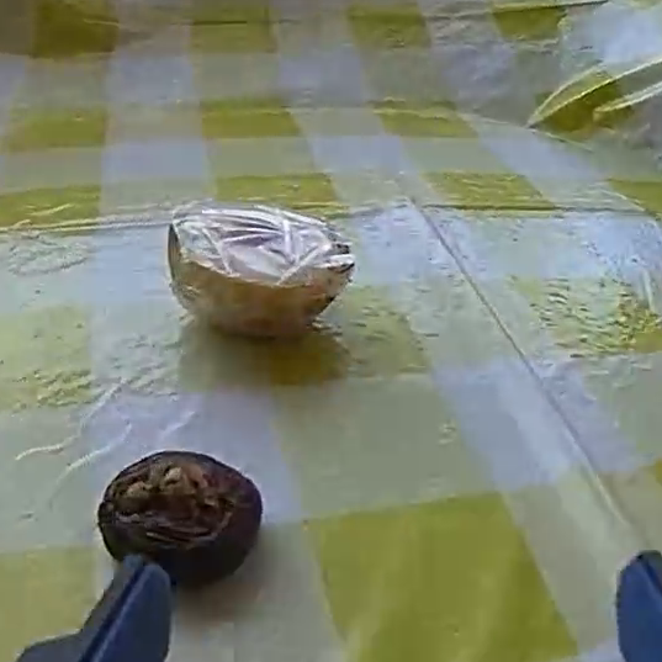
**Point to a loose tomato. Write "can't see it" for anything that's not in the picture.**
can't see it

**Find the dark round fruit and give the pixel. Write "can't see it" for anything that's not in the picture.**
(181, 517)

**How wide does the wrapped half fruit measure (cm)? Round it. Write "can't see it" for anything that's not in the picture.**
6 cm

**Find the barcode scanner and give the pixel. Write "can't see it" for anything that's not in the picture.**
can't see it

